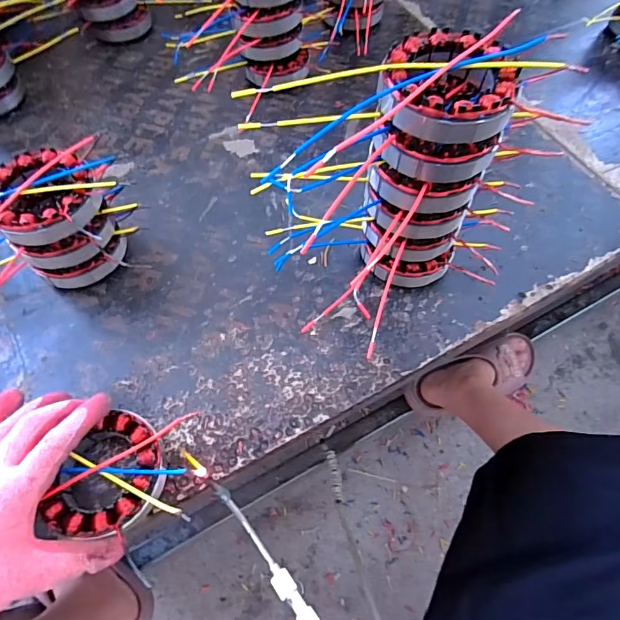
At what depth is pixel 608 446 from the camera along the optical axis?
474 millimetres

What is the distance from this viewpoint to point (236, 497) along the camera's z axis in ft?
2.323

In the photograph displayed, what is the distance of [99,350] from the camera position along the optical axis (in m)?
0.386

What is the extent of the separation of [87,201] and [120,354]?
13.4 centimetres

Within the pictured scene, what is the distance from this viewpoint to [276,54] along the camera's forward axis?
1.746ft

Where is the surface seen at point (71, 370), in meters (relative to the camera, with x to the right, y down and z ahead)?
(-0.207, 0.052, 0.376)

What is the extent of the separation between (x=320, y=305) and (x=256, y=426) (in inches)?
4.95

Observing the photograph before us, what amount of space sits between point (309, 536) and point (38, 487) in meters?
0.644

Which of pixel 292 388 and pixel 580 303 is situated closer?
pixel 292 388

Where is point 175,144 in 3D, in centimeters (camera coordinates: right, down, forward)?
(-16.1, -19.7, 50.9)

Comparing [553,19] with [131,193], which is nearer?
[131,193]

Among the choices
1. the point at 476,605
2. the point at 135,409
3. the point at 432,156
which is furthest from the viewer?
the point at 476,605

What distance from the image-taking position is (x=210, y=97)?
21.53 inches

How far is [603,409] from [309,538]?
0.654 meters

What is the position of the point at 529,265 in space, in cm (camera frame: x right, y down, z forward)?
(21.9, -4.4, 43.4)

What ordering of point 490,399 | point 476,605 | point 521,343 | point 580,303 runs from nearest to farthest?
point 476,605 → point 490,399 → point 521,343 → point 580,303

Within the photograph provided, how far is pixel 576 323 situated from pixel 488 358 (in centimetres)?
42.4

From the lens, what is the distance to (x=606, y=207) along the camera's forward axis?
0.467m

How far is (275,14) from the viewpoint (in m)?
0.482

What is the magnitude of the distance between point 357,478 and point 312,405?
54.6cm

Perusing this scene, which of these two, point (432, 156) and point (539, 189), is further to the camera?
point (539, 189)

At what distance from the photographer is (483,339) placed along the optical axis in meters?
0.711

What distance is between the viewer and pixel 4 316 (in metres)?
0.398
